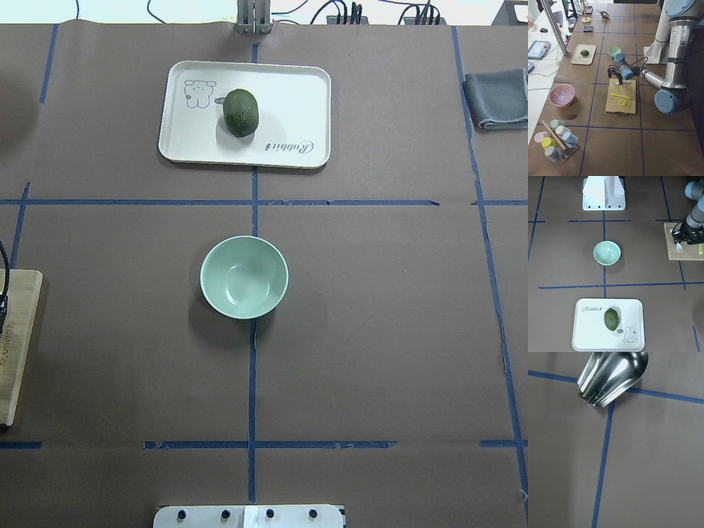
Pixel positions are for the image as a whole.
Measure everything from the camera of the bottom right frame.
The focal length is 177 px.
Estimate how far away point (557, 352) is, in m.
0.345
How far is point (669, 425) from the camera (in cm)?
37.0
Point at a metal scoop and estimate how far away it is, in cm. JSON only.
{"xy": [612, 371], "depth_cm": 33.5}
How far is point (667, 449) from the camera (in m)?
0.372
